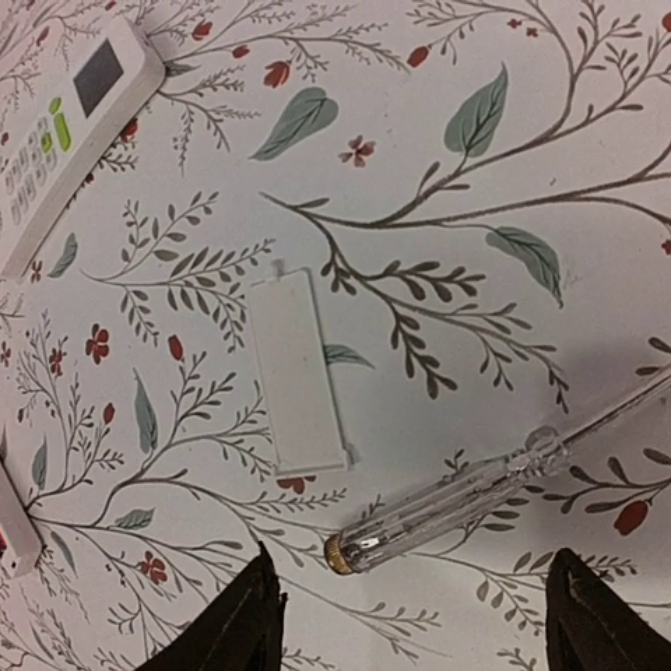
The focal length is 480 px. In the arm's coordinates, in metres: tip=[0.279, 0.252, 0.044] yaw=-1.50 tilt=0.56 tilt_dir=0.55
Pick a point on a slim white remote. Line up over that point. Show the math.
Slim white remote: pixel (88, 111)
Where the gripper would land: (447, 521)
Gap right in the picture ≈ -0.146 m
Gap up in the picture ≈ 0.155 m
Picture right, in the arm's axes = (cos(yaw), sin(yaw)) = (cos(-1.50), sin(-1.50)) = (0.071, -0.997)
Picture up, in the arm's axes = (-sin(yaw), cos(yaw)) = (0.997, 0.071)
Move = gap right · picture right + gap up · picture up = -0.146 · (0.071, -0.997) + 0.155 · (0.997, 0.071) = (0.144, 0.157) m
Target = tip + move = (0.279, 0.252) + (0.144, 0.157) = (0.423, 0.409) m
Length of the move = √(0.144² + 0.157²) = 0.213 m
Lined up before the move (within 0.02 m)? 0.213 ≥ 0.02, so no
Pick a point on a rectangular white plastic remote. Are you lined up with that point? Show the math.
Rectangular white plastic remote: pixel (10, 517)
Where the gripper would land: (447, 521)
Gap right in the picture ≈ -0.240 m
Gap up in the picture ≈ -0.040 m
Picture right, in the arm's axes = (cos(yaw), sin(yaw)) = (cos(-1.50), sin(-1.50)) = (0.071, -0.997)
Picture up, in the arm's axes = (-sin(yaw), cos(yaw)) = (0.997, 0.071)
Move = gap right · picture right + gap up · picture up = -0.240 · (0.071, -0.997) + (-0.040) · (0.997, 0.071) = (-0.057, 0.236) m
Target = tip + move = (0.279, 0.252) + (-0.057, 0.236) = (0.222, 0.488) m
Length of the move = √((-0.057)² + 0.236²) = 0.243 m
Lined up (within 0.02 m)? 0.243 ≥ 0.02, so no
